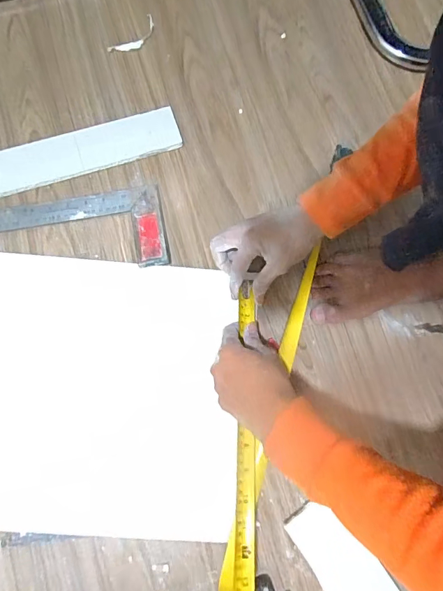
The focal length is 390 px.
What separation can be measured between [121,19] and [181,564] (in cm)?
80.1

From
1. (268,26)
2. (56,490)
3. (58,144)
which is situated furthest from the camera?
(268,26)

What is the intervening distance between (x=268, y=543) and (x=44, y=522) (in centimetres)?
27.4

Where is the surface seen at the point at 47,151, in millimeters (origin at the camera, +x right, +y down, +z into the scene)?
(-252, -208, 553)

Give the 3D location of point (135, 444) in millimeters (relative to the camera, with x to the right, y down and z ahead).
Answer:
(-119, 206, 541)

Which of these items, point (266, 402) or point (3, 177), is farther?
point (3, 177)

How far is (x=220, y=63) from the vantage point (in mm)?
599

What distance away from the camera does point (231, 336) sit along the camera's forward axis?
445mm

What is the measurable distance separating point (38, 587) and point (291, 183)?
614 millimetres

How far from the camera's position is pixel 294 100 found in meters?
0.594

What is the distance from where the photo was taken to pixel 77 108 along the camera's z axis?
22.91 inches

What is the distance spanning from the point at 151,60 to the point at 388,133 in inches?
15.47

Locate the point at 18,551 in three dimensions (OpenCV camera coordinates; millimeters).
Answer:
(-246, 309, 475)

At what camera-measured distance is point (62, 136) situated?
559mm

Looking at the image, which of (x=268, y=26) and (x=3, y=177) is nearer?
(x=3, y=177)

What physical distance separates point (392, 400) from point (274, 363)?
0.236 metres

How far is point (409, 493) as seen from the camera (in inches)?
11.28

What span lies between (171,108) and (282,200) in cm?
22.1

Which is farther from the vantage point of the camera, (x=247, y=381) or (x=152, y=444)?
(x=152, y=444)

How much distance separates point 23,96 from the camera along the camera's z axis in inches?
22.65

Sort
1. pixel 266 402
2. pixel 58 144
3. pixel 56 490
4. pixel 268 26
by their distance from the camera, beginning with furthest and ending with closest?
pixel 268 26, pixel 58 144, pixel 56 490, pixel 266 402

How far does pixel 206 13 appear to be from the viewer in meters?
0.604

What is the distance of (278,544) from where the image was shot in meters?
0.482
